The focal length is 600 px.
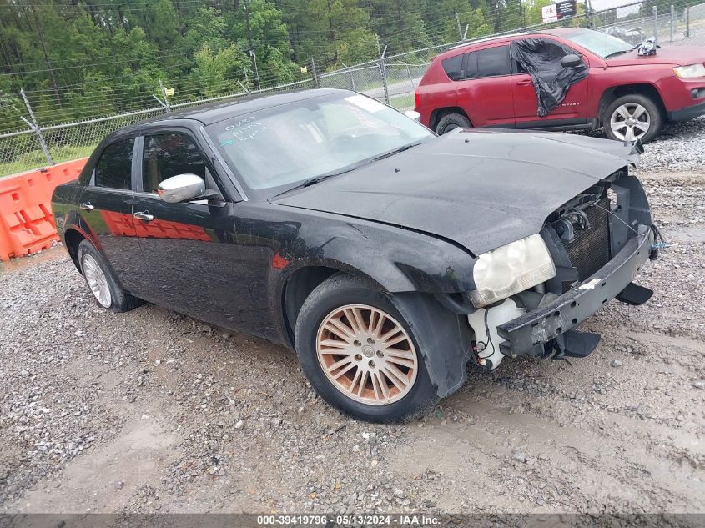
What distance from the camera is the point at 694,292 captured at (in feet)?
13.1

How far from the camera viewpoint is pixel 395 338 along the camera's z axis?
2.94 meters

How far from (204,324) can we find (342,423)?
2.17 meters

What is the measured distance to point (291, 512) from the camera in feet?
8.98

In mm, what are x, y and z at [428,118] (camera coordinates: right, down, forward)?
(1270, -2442, 9977)

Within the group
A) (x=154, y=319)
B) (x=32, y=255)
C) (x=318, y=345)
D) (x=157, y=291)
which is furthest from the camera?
(x=32, y=255)

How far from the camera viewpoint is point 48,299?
21.1ft

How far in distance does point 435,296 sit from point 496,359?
44 centimetres

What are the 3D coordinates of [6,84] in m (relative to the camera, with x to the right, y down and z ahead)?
(-18.02, -9.34, 31.05)

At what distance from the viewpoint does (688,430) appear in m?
2.74

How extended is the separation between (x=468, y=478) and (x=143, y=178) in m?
3.04

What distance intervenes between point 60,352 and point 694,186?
622cm

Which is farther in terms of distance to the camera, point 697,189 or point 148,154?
point 697,189

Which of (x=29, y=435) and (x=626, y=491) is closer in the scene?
(x=626, y=491)

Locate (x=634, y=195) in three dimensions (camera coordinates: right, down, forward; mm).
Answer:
(1716, -416, 3631)

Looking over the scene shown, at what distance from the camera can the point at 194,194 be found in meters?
3.43

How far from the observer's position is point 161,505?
2.94 metres

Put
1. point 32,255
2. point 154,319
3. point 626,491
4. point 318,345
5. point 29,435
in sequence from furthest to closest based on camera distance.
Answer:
1. point 32,255
2. point 154,319
3. point 29,435
4. point 318,345
5. point 626,491

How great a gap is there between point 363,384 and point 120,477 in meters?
1.41

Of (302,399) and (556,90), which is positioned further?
(556,90)

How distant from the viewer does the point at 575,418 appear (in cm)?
297

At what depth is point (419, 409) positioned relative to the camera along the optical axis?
9.75 ft

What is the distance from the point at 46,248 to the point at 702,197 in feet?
27.7
